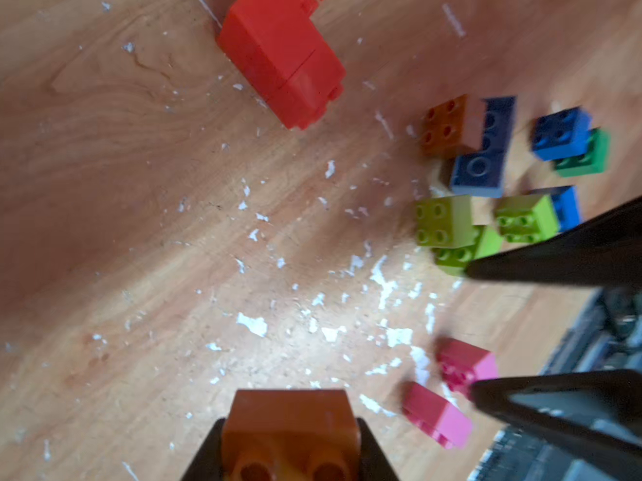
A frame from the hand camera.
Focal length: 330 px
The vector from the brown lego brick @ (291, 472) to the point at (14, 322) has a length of 14.3 centimeters.
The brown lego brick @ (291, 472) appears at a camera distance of 7.2 centimeters.
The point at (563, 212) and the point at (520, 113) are 8.8 centimeters apart.
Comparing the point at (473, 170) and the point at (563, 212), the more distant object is the point at (563, 212).
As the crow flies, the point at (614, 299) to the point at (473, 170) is 26.3 centimeters.
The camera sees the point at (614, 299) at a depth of 38.1 centimeters.
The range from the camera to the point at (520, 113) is 30.5 centimeters.
